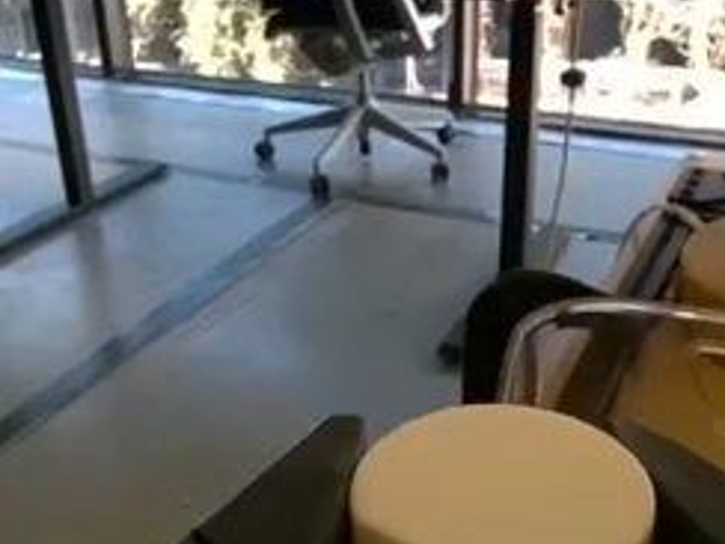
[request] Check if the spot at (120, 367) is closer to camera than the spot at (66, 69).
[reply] yep
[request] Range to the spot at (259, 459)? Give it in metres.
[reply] 1.76
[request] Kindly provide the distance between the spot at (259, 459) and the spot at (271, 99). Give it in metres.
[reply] 2.19
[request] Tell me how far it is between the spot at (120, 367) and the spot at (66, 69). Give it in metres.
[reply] 1.00
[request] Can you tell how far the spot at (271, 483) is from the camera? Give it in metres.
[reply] 0.09
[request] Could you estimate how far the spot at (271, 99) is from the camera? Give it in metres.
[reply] 3.70
